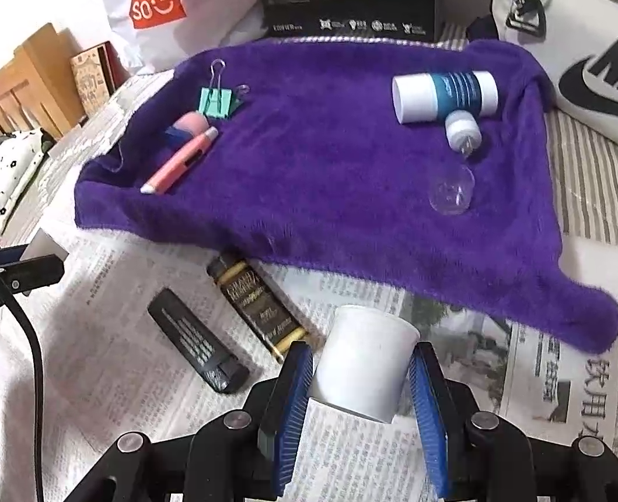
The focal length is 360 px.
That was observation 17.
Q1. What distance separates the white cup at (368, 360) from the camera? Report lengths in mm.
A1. 104

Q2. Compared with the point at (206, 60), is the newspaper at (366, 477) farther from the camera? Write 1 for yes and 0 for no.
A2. 0

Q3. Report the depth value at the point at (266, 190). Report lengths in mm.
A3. 244

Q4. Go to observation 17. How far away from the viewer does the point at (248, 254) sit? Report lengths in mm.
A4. 214

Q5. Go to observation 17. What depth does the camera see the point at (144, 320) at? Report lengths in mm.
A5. 212

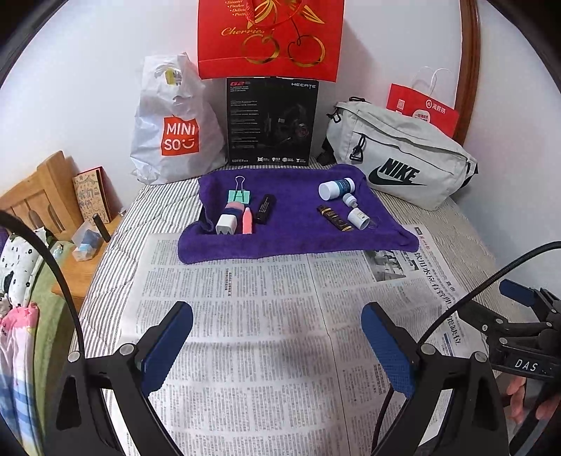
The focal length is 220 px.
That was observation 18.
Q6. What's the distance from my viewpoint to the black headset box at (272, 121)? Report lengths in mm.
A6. 451

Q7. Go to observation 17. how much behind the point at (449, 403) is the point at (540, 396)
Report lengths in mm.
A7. 57

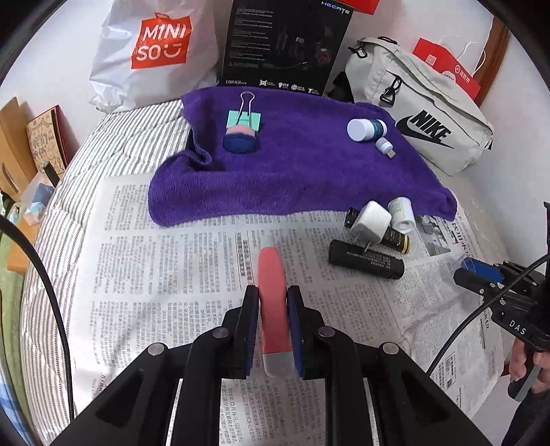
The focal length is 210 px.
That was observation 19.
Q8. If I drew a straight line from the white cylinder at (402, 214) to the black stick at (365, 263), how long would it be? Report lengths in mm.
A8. 78

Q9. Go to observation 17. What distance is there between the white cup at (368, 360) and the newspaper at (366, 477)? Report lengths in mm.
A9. 76

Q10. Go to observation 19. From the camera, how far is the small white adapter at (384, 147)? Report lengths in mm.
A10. 272

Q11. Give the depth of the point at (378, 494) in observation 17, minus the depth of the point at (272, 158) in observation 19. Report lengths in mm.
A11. -93

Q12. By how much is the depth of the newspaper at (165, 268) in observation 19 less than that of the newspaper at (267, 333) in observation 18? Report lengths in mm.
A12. 89

